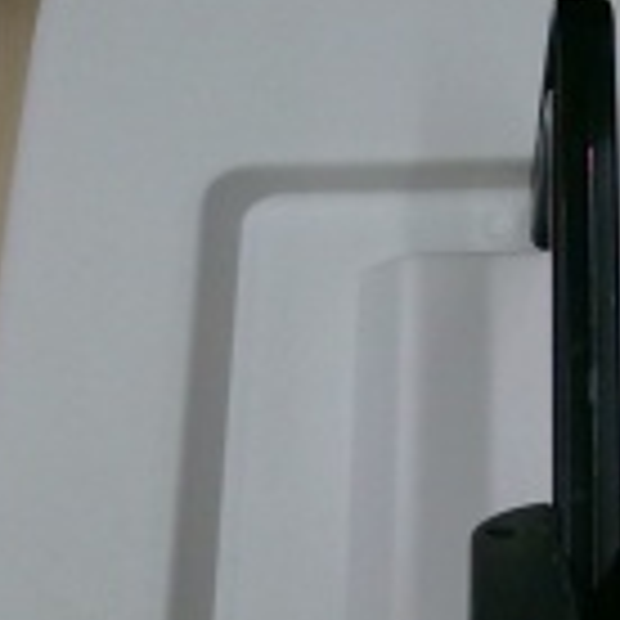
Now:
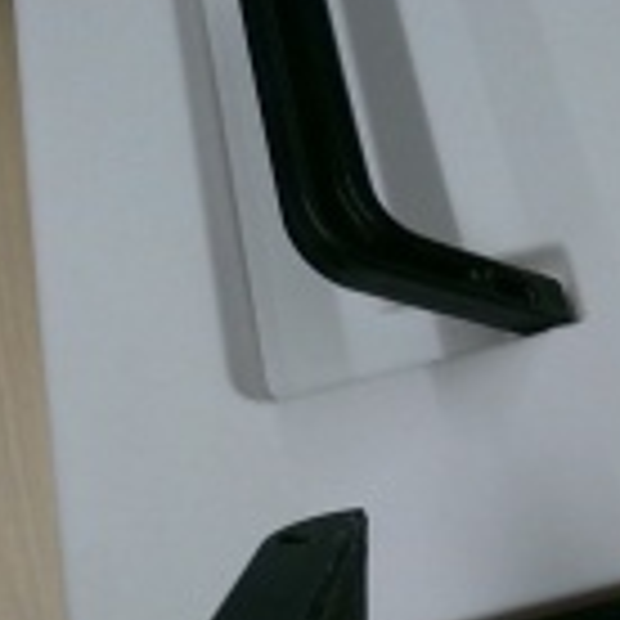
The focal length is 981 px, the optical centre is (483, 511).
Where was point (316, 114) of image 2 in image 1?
moved
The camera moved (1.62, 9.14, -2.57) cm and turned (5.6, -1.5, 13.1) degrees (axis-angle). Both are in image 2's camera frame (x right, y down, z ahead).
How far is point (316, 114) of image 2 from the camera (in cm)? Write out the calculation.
Match in image 1: it moved, so can't triangulate
Estimated depth ≈ 13.5 cm
